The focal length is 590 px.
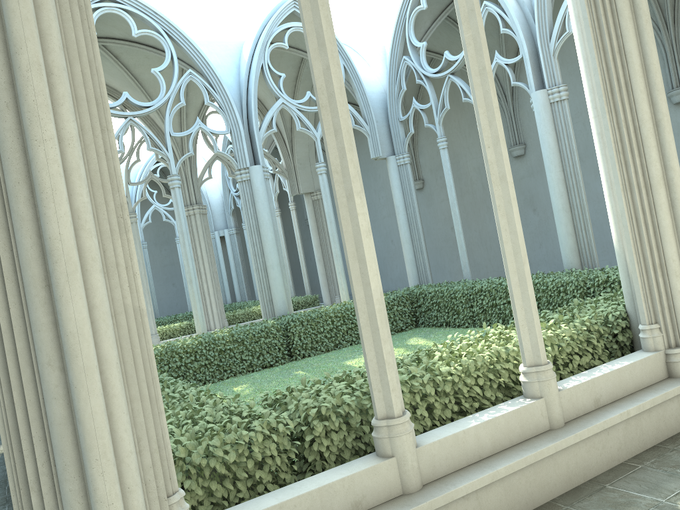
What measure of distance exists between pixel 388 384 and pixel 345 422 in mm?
649

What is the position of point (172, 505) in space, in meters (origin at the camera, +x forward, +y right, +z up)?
(2.86, -0.82, -1.22)

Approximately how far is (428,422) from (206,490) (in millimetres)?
1551

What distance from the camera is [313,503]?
3.20 metres

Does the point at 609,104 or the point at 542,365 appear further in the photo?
the point at 609,104

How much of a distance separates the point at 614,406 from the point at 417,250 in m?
9.80

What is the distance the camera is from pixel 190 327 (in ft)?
53.9

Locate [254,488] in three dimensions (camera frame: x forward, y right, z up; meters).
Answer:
(3.58, -0.52, -1.42)

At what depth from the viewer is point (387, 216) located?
22363mm

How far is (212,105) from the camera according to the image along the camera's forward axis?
12.1 metres

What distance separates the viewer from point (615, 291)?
28.0 feet

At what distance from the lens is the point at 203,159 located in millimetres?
27210

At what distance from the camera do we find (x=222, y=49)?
13.5 m

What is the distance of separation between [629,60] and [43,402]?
4.88 meters

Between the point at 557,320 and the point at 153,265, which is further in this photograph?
the point at 153,265

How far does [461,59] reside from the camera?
39.2ft

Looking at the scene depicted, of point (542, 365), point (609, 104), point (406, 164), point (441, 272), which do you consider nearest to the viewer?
point (542, 365)

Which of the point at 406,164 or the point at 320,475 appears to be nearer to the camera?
the point at 320,475

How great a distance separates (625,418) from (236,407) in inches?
110

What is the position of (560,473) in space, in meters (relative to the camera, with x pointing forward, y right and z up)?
(3.91, 1.46, -1.45)

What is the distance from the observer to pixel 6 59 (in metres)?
2.57

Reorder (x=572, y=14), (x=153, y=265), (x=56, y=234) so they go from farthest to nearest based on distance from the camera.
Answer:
(x=153, y=265) → (x=572, y=14) → (x=56, y=234)

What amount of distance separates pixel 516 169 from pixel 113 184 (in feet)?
49.6
